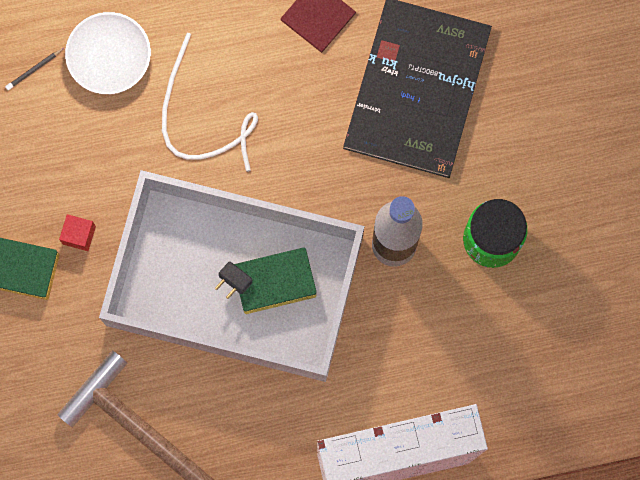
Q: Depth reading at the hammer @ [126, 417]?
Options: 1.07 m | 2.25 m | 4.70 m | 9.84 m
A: 2.25 m
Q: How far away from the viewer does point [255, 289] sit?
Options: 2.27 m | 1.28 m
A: 2.27 m
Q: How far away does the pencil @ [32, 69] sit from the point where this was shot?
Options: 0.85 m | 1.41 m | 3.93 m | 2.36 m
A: 2.36 m
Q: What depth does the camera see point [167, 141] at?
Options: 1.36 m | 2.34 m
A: 2.34 m
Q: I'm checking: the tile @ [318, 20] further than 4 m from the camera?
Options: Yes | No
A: No
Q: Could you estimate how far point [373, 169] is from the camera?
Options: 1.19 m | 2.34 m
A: 2.34 m
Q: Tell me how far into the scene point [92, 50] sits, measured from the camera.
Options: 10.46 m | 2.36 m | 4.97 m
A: 2.36 m
